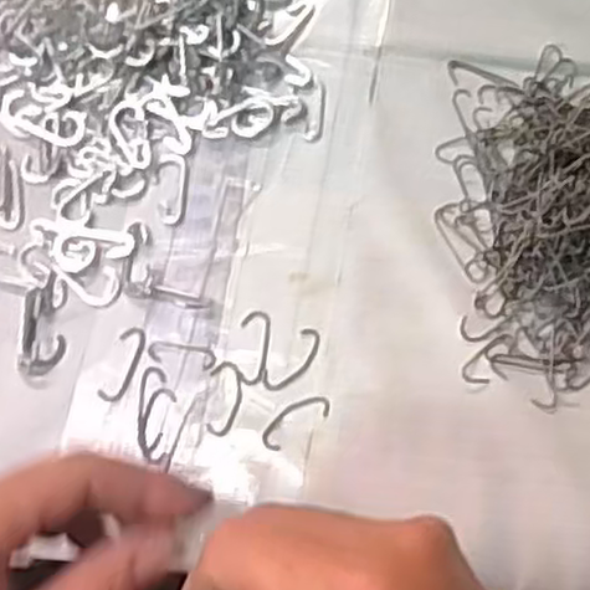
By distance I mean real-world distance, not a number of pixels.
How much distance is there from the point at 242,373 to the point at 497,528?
13.2cm

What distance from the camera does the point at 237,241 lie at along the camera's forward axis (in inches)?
17.19

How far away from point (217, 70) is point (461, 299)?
17.2 centimetres

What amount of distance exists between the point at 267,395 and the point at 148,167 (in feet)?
0.429

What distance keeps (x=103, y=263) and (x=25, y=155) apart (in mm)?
74

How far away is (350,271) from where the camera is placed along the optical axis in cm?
42.6

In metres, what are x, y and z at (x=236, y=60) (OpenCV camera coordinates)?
(-0.030, -0.122, 0.459)

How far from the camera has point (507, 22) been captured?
1.483ft

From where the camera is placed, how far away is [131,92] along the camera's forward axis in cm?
46.1

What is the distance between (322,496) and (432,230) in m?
0.132

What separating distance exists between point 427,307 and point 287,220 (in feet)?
0.269

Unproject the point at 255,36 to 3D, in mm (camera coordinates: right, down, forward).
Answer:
(-21, -136, 465)

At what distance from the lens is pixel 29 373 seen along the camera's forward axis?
0.428 m

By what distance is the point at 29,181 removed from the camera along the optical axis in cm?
46.1

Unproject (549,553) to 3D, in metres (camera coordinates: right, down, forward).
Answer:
(0.109, 0.110, 0.378)

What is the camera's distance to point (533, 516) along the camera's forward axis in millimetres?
384

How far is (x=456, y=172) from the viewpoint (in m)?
0.431

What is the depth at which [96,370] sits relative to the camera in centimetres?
42.6
